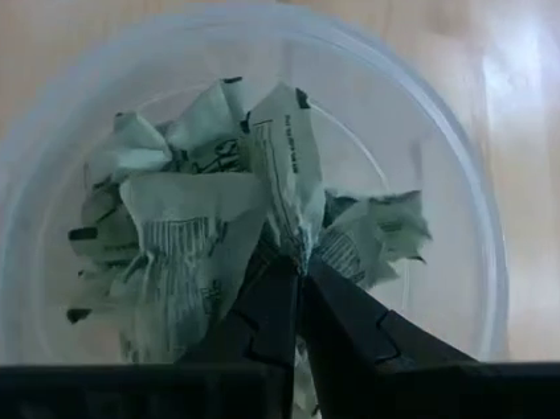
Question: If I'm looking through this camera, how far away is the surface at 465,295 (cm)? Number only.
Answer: 20.7

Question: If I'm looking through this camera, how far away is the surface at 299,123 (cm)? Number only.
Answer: 10.6

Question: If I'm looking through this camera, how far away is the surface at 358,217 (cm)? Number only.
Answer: 11.1

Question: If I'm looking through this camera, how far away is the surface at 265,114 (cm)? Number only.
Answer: 10.6

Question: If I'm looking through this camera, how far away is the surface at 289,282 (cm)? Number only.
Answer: 9.0

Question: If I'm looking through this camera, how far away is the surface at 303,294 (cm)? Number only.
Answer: 9.3

